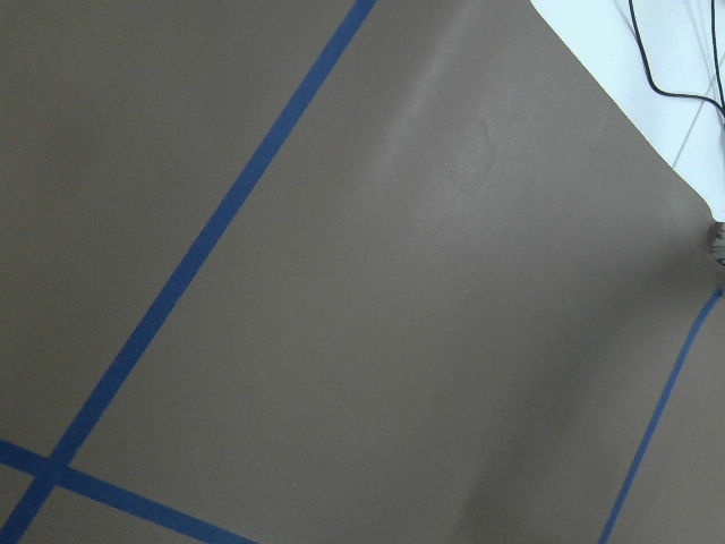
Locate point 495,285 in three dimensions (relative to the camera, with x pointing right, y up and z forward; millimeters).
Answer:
(94, -8, 373)

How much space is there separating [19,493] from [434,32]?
1.143 feet

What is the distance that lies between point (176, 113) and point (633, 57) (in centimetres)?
50.6

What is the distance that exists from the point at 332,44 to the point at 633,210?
0.918 ft

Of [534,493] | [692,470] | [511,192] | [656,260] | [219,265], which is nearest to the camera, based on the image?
[219,265]

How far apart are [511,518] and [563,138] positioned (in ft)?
0.936

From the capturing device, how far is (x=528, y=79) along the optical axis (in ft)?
1.230

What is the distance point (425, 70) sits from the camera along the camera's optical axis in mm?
339

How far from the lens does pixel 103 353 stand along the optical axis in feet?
0.872

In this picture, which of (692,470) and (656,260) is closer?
(656,260)

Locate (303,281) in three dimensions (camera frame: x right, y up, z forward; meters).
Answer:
(-0.035, -0.004, 0.310)

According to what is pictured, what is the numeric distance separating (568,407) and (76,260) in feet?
1.163

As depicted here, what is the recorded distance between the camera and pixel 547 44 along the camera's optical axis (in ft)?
1.249

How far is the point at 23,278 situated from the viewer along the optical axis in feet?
0.817

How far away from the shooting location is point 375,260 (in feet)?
1.084

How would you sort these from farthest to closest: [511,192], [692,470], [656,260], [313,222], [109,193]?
[692,470] > [656,260] > [511,192] > [313,222] > [109,193]

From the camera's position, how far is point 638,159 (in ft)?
1.403

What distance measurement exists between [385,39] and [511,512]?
343 mm

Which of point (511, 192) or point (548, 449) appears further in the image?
point (548, 449)

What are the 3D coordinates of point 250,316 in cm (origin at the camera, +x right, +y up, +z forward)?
(-6.3, -2.4, 29.8)

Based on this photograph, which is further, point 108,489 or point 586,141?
point 586,141

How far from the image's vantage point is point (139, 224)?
0.270 meters

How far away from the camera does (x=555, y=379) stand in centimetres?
40.2
